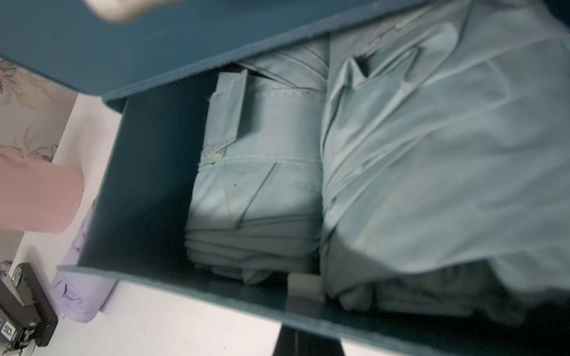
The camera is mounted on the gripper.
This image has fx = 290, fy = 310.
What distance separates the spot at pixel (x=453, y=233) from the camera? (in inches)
Roughly 2.4 inches from the viewpoint.
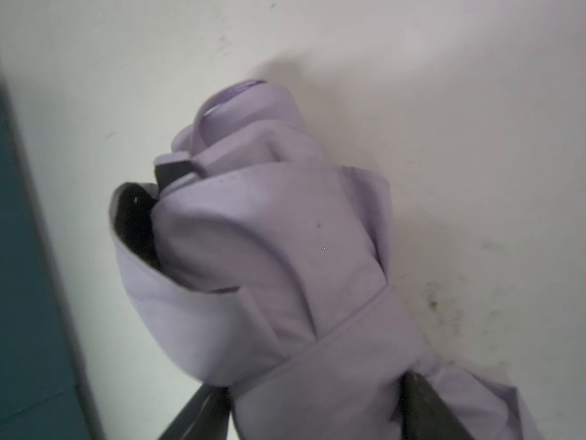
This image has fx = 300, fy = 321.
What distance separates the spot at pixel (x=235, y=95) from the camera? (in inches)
Roughly 4.2 inches from the viewpoint.
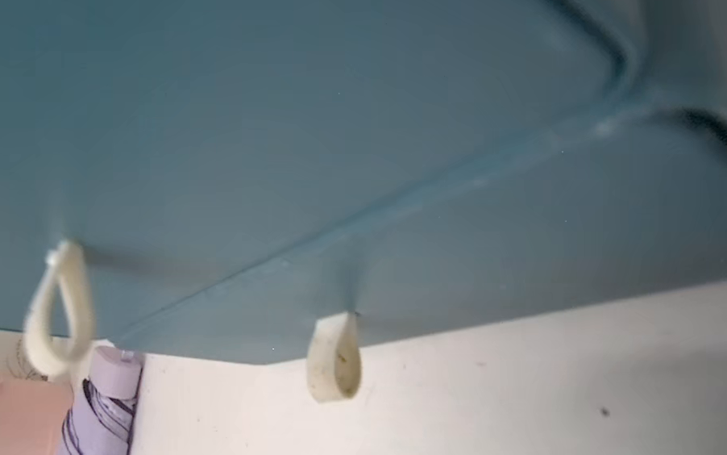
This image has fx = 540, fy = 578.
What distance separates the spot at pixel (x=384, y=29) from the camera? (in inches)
Roughly 2.1 inches from the viewpoint.
